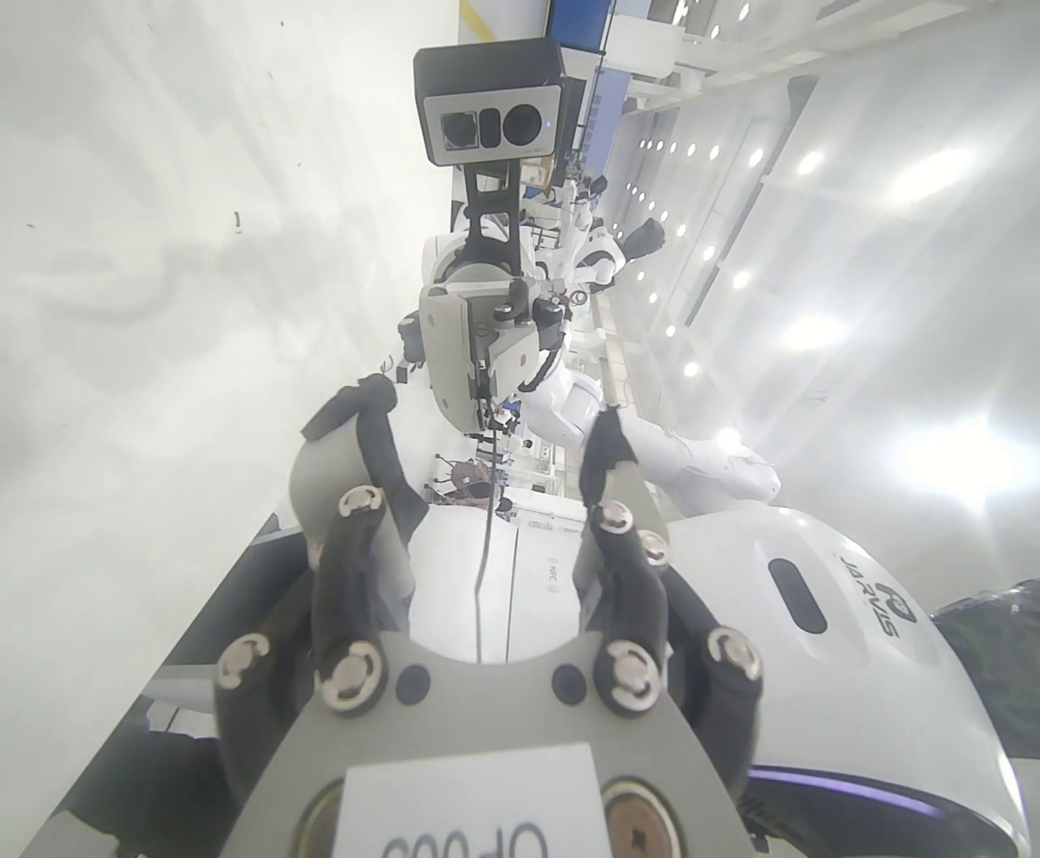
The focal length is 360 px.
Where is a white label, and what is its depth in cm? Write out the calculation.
Position in the image: (532, 803)
Edges: (343, 800), (600, 800)
Apparent size = 600 - 343 = 257 px
Real size ≈ 3.4 cm
Depth = focal length * real size / apparent size = 360 * 3.4 / 257 = 4.8 cm
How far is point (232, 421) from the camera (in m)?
0.243
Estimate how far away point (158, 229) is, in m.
0.174
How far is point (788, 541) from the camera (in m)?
0.375
